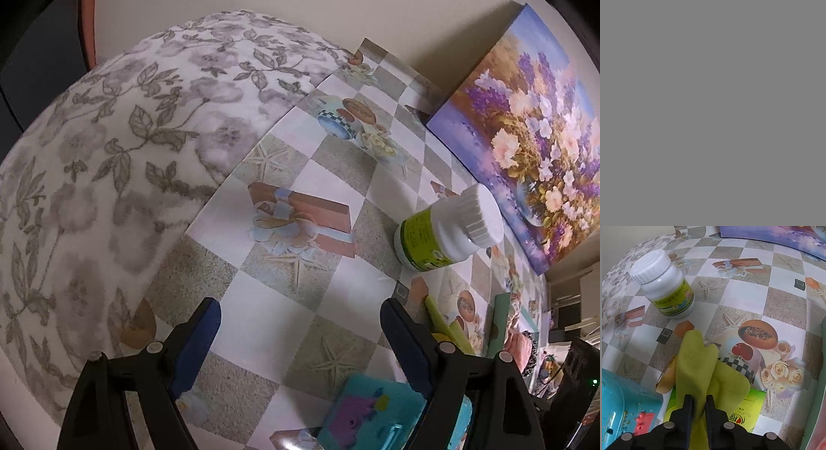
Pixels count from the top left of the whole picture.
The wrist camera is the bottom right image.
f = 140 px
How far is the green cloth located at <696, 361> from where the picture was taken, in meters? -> 0.131 meters.
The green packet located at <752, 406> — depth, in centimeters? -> 11.7 centimeters.
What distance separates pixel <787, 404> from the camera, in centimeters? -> 13.0 centimeters.
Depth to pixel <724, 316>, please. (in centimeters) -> 19.5 centimeters.
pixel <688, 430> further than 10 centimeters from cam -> No.
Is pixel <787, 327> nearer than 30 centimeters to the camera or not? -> Yes.
